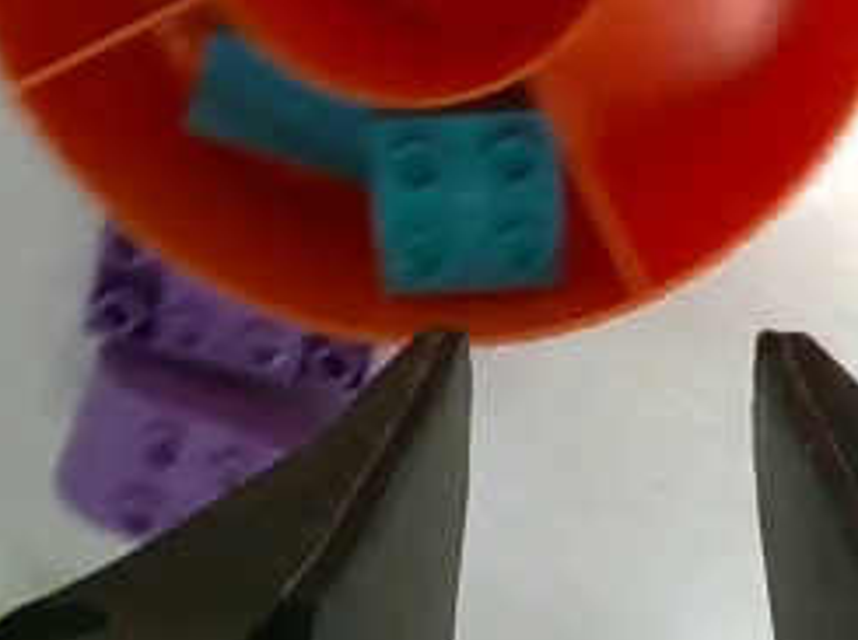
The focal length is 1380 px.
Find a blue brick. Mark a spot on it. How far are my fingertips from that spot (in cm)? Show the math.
Where the fingertips would meet: at (608, 353), depth ~ 14.9 cm
Blue brick: at (464, 187), depth ~ 23.0 cm
Forward = object depth - fingertip depth = 23.0 - 14.9 = 8.1 cm
Right of the fingertips ~ -2.6 cm
Down from the fingertips ~ -1.6 cm
Total distance = sqrt(forward**2 + right**2 + down**2) = sqrt(8.1**2 + (-2.6)**2 + (-1.6)**2) = 8.7 cm
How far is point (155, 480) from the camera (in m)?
0.28
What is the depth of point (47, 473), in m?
0.32
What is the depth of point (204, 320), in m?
0.29
